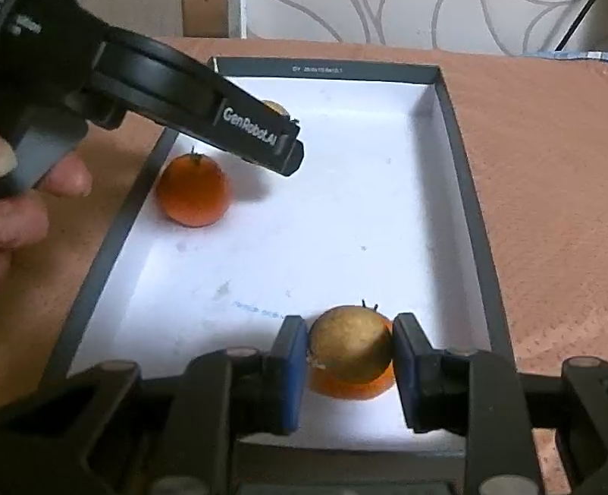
Of the pair the spot at (x=258, y=154) and the spot at (x=367, y=133), the one farther out is the spot at (x=367, y=133).
The camera is separated from the spot at (x=478, y=168) by 36.7 cm.
The spot at (x=380, y=78) appears at a camera distance of 39.7 cm.
